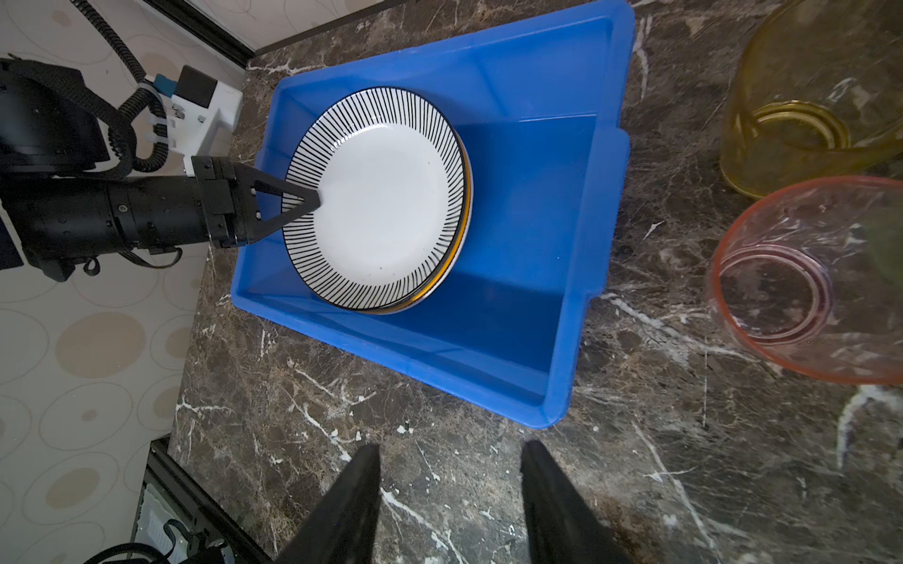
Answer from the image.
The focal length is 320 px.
1. In this image, how far are the gripper's fingertips from the striped plate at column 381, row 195?
A. 15.9 cm
B. 28.8 cm
B
